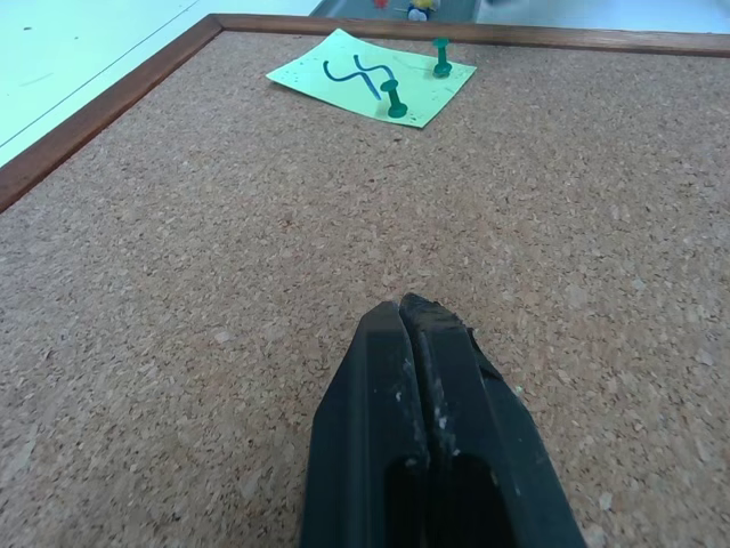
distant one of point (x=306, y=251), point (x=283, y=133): Point (x=283, y=133)
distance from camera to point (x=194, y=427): 9 cm
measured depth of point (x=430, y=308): 9 cm
